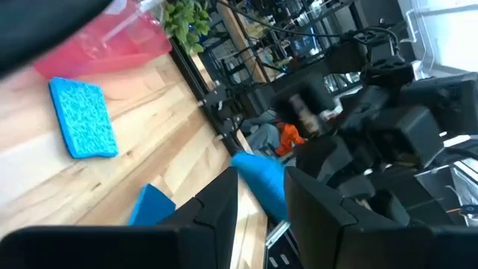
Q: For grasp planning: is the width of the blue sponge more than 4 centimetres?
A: yes
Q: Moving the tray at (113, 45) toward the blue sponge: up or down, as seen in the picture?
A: down
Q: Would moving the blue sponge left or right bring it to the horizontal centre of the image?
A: right
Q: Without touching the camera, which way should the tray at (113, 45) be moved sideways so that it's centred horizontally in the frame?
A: right
